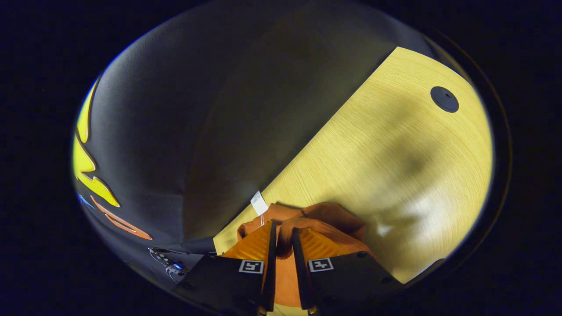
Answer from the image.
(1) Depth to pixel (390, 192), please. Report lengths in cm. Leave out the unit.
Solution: 13.8
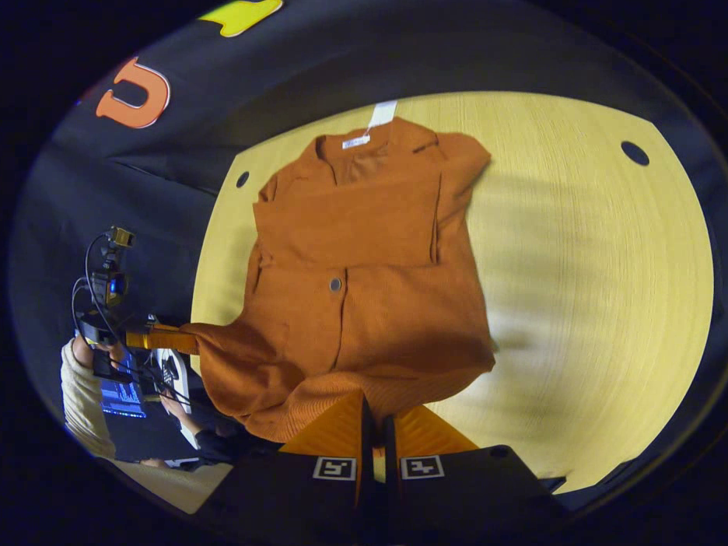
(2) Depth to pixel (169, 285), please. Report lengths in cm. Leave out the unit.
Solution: 93.3
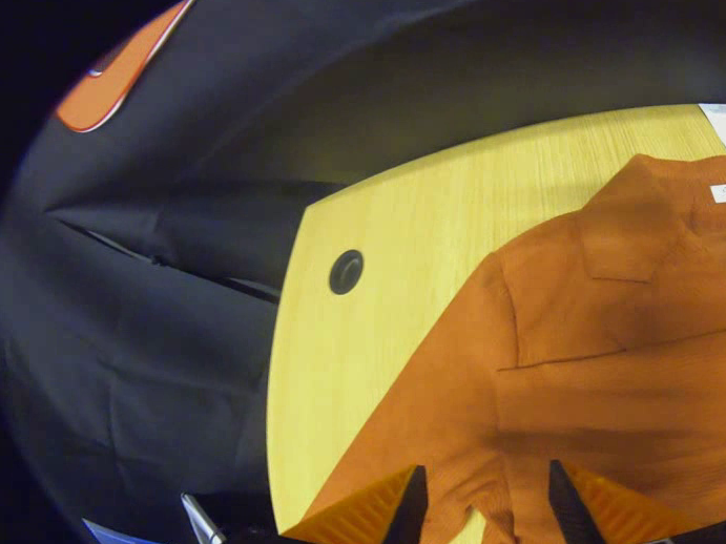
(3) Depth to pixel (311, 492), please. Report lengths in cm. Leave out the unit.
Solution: 32.2
